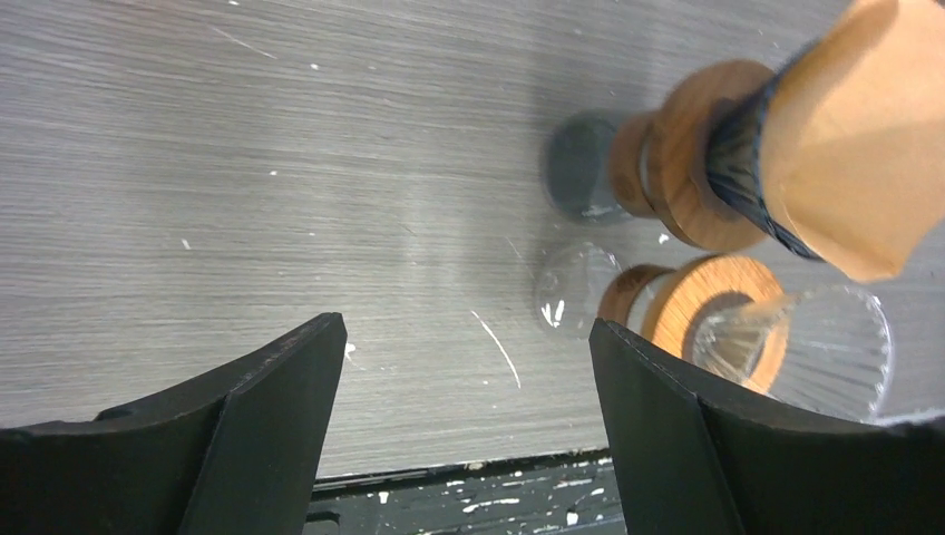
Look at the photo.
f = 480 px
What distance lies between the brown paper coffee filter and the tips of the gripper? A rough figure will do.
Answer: roughly 20cm
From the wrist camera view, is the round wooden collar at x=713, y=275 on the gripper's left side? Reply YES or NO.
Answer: NO
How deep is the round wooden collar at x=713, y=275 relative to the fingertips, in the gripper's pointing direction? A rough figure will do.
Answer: roughly 8cm
